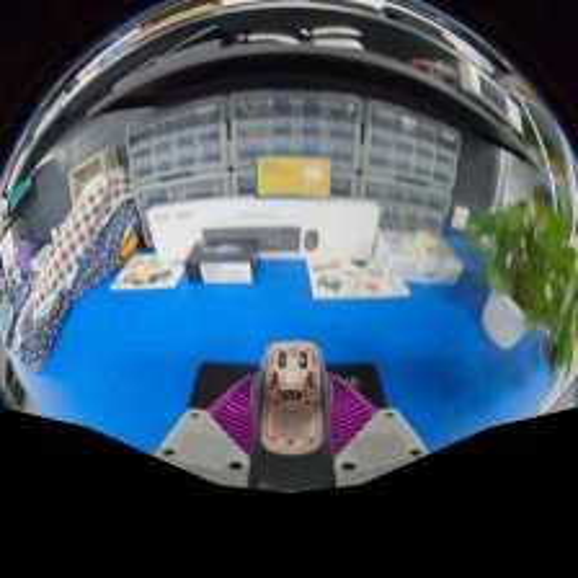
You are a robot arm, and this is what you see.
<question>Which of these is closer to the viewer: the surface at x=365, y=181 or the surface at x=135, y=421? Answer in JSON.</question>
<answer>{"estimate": "surface at x=135, y=421"}</answer>
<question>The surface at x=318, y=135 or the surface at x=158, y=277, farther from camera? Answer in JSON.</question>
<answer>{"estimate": "surface at x=158, y=277"}</answer>
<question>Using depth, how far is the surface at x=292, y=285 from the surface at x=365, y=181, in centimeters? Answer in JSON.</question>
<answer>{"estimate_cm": 29.6}</answer>
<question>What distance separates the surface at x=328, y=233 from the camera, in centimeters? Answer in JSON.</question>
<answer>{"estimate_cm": 48.8}</answer>
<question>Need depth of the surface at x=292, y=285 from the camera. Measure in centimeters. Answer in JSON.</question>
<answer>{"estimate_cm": 45.5}</answer>
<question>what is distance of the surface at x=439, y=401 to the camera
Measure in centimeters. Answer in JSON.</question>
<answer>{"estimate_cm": 24.5}</answer>
